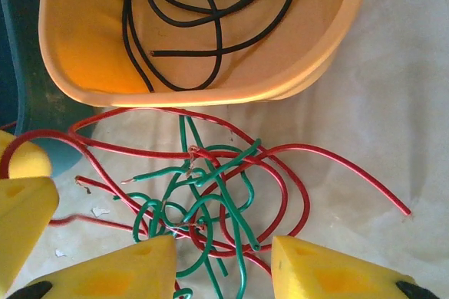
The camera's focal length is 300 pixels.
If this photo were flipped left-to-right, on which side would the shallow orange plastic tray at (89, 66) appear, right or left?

right

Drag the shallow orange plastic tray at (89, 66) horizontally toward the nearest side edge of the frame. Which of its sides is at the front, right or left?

left

